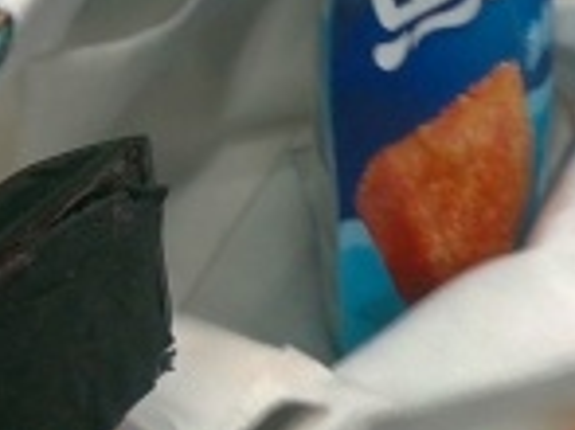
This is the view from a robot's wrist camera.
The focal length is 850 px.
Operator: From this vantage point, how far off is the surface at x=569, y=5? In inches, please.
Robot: 12.8 inches
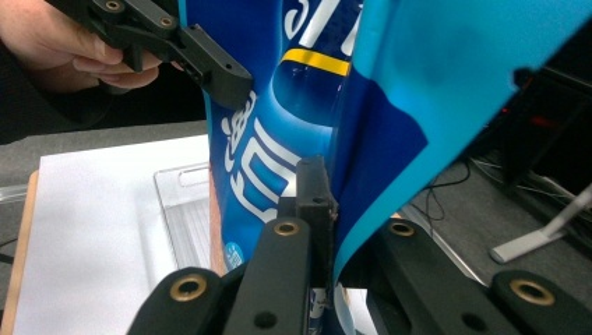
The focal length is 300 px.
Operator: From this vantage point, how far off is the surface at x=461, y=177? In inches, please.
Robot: 69.2 inches
